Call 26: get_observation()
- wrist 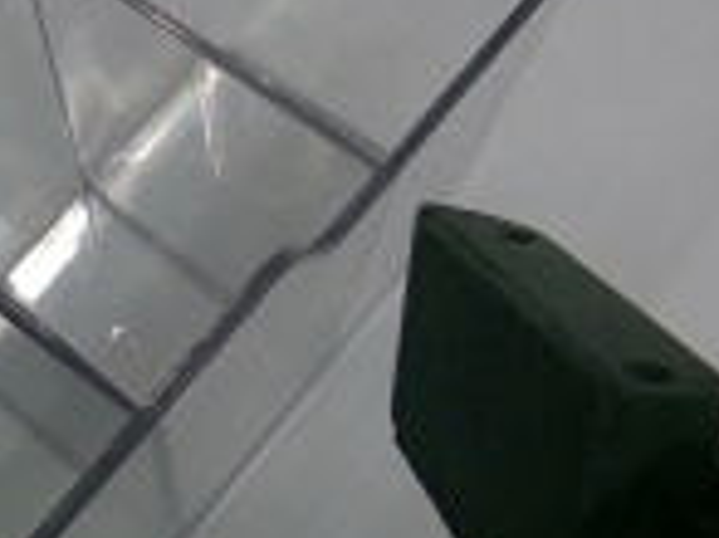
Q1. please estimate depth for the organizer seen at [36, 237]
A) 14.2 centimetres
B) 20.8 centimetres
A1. B

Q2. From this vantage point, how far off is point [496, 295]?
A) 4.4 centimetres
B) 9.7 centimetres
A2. B

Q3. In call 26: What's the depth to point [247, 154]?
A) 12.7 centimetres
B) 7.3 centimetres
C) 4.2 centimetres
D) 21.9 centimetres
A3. D

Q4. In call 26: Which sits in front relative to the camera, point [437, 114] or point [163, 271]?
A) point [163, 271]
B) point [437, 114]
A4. B

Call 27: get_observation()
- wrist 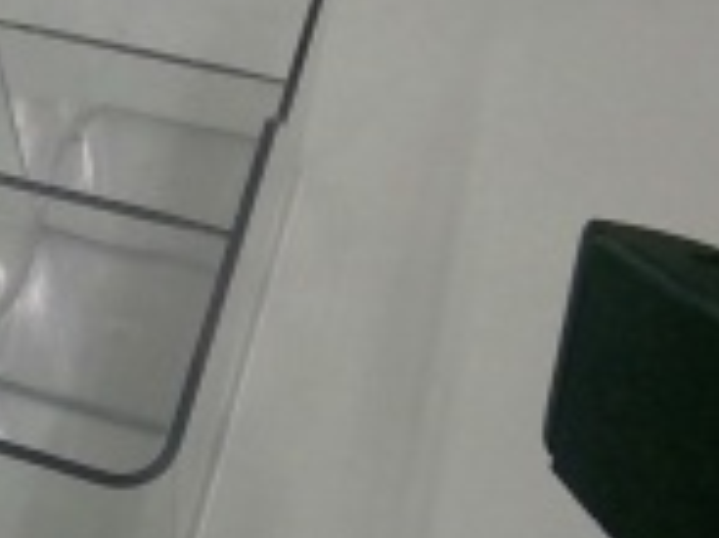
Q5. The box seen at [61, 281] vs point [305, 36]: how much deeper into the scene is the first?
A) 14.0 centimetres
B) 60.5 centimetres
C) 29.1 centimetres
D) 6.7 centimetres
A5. D

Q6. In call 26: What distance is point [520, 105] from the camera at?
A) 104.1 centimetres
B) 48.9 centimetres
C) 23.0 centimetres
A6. C

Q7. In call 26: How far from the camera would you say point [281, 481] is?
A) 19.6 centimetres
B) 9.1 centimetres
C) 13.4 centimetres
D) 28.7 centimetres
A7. A

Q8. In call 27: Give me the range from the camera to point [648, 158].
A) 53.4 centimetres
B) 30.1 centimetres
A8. B

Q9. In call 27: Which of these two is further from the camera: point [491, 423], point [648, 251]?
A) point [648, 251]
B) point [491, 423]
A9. B

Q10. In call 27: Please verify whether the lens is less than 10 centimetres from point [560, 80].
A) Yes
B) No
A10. B

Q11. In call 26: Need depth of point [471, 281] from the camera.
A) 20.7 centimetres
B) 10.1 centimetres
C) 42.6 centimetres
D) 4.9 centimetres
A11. B

